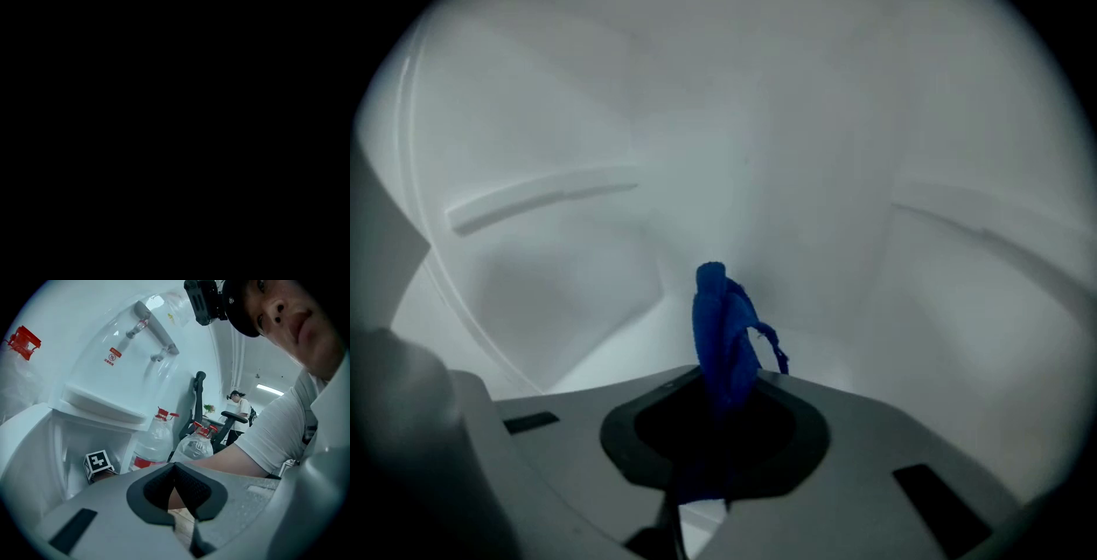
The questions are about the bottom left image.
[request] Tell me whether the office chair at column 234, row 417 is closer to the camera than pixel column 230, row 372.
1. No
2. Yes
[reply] 2
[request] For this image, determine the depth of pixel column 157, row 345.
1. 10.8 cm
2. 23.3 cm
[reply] 2
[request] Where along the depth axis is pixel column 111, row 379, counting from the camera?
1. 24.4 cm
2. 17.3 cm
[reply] 2
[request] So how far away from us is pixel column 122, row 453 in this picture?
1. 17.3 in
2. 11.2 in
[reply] 2
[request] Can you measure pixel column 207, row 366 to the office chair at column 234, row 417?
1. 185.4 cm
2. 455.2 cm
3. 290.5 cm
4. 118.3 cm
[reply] 4
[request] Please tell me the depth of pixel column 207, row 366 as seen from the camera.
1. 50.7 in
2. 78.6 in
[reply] 1
